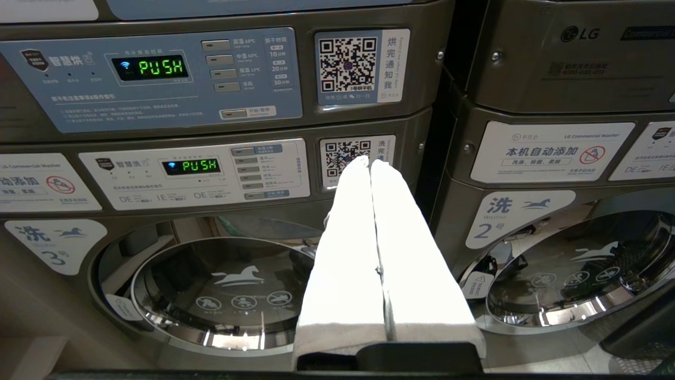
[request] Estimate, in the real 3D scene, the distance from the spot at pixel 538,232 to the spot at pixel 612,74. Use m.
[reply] Approximately 0.326 m
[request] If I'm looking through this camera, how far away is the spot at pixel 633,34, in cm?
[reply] Approximately 37.4 cm
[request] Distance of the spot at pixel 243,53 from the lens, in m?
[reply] Approximately 0.357 m
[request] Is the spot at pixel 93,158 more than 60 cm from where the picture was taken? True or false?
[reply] False
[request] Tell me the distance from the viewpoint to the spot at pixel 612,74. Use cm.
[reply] Approximately 40.8 cm
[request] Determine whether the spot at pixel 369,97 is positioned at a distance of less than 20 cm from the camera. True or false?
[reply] False
